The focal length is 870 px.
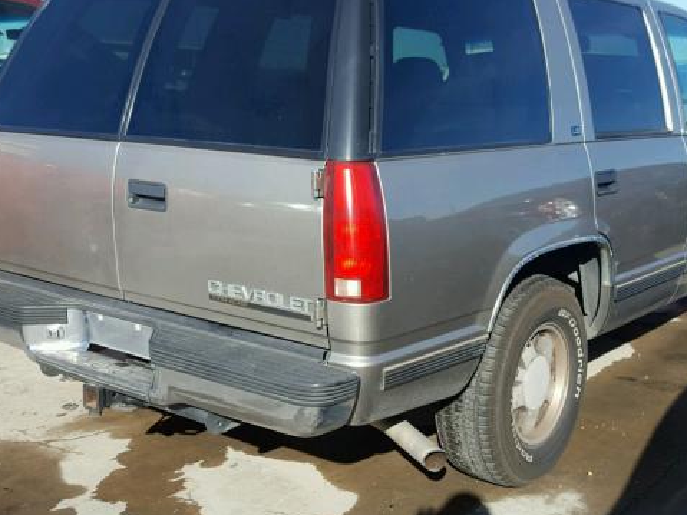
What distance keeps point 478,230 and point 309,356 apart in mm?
711

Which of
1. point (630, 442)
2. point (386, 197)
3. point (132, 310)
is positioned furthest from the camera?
point (630, 442)

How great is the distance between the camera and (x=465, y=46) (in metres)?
3.10

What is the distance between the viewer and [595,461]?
372 centimetres

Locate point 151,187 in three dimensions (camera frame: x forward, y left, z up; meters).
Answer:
(2.94, 0.64, 0.24)

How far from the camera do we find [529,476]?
11.4ft

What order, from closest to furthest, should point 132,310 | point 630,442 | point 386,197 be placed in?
point 386,197 → point 132,310 → point 630,442

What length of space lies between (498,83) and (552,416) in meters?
1.42

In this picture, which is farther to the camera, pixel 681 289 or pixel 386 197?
pixel 681 289

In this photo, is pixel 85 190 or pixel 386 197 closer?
pixel 386 197

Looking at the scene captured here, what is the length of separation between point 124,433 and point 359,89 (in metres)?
2.20

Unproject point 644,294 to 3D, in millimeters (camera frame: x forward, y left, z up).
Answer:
(4056, -1415, -176)

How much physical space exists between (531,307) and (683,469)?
1.09 metres

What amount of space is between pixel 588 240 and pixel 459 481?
1103 millimetres

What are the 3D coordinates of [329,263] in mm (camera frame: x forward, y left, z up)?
(2581, 42, -17)

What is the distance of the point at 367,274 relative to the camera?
257cm

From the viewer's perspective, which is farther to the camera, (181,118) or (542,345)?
(542,345)

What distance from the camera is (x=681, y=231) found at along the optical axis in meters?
4.25

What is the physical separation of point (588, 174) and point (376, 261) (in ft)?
4.29

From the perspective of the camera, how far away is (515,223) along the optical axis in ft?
10.0

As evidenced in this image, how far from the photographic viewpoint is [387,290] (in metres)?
2.62

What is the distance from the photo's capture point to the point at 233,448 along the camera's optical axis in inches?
153

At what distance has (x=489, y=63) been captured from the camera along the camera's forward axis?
317cm
